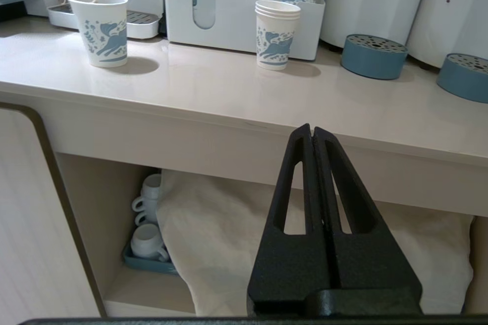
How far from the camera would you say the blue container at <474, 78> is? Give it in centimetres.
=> About 55.3 cm
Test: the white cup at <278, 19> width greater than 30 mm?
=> Yes
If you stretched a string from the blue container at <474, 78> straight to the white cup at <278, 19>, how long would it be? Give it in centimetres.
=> About 34.9 cm
